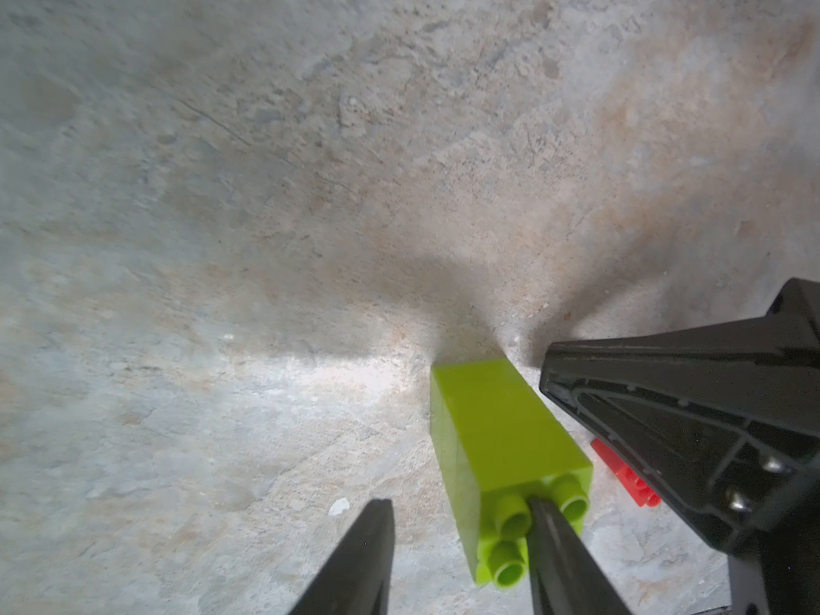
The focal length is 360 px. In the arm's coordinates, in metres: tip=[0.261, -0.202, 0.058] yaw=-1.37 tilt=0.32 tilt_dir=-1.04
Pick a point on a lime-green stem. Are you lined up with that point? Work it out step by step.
Lime-green stem: pixel (497, 443)
Going straight down, the gripper lands at: (463, 512)
Error right in the picture ≈ 0.010 m
Error up in the picture ≈ 0.015 m
Picture right, in the arm's axes = (cos(yaw), sin(yaw)) = (cos(-1.37), sin(-1.37)) = (0.199, -0.980)
Picture up, in the arm's axes = (-sin(yaw), cos(yaw)) = (0.980, 0.199)
Move = error right * picture right + error up * picture up = 0.010 * (0.199, -0.980) + 0.015 * (0.980, 0.199) = (0.017, -0.007) m
Target = tip + move = (0.261, -0.202) + (0.017, -0.007) = (0.278, -0.209) m
Length of the move = sqrt(0.017^2 + (-0.007)^2) = 0.018 m
Lined up (within 0.02 m)? 0.018 < 0.02, so yes
